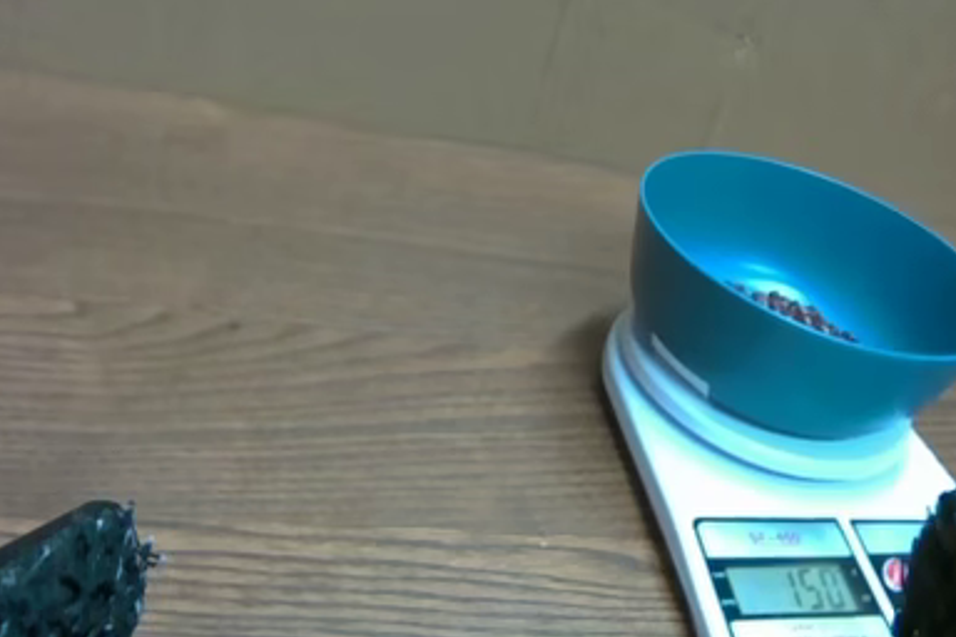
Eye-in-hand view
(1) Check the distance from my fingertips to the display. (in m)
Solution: about 0.245 m
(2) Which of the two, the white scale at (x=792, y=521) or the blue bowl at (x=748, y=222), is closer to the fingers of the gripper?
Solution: the white scale
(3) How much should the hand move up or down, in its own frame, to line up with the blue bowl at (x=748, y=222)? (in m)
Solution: down by 0.101 m
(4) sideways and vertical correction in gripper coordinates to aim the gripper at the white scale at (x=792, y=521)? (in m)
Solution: right by 0.103 m, down by 0.163 m
